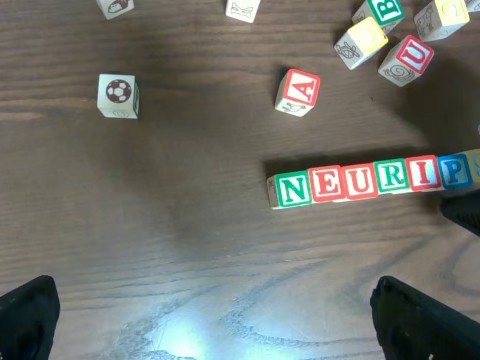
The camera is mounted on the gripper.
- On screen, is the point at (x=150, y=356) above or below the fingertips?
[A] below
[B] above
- A
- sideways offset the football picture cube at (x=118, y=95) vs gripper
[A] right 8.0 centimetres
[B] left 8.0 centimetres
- B
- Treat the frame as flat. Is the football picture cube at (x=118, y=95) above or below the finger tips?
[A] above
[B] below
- A
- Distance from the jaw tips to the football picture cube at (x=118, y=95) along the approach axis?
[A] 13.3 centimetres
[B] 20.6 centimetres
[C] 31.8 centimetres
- B
